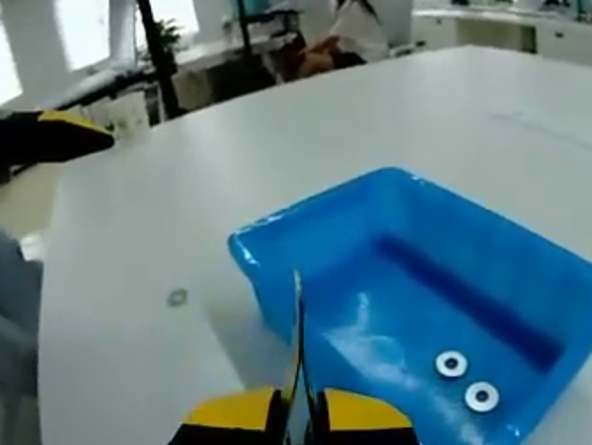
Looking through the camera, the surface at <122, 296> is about 25.4 centimeters away.
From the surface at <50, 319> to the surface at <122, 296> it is 6.8 centimeters.
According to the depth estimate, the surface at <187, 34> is 381.6 centimeters from the camera.
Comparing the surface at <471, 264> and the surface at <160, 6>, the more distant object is the surface at <160, 6>.
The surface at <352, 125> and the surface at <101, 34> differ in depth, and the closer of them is the surface at <352, 125>.
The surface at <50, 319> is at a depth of 23.9 centimeters.
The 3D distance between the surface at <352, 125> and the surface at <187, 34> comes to 415.7 centimeters.
